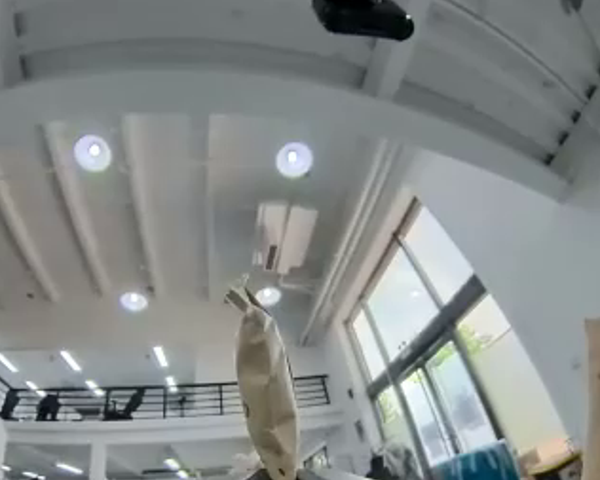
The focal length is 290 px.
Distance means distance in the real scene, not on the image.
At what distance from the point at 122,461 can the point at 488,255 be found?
7229 mm

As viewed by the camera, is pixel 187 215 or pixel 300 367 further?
pixel 300 367

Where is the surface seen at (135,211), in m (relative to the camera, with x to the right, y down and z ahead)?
(-2.850, -0.628, 4.751)

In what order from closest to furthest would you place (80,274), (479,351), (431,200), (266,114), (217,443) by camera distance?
(266,114)
(479,351)
(431,200)
(217,443)
(80,274)

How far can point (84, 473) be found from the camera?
12.139 feet

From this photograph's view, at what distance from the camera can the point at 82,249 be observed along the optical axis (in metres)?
4.925

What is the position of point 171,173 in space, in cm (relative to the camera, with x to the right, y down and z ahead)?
(-209.9, -119.3, 470.3)

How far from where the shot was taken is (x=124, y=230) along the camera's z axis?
5061 millimetres

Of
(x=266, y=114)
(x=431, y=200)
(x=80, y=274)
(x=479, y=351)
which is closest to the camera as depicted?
(x=266, y=114)

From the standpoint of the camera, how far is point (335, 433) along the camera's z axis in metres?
5.183

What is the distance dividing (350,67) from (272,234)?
3.633 metres

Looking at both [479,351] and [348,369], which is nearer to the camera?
[479,351]

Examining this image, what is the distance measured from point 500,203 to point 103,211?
5.897 metres

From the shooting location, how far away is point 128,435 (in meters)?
3.828

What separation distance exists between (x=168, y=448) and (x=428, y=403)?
483.6 cm

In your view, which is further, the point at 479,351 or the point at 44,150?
the point at 44,150

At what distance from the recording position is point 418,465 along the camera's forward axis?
3.155 metres

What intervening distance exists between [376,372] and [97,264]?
5989mm

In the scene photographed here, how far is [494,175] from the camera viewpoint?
278.7cm

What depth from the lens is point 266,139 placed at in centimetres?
461.9

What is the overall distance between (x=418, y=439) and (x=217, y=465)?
14.886ft

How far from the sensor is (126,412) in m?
4.319

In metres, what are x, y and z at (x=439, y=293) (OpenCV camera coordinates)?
(1.913, 0.645, 3.729)
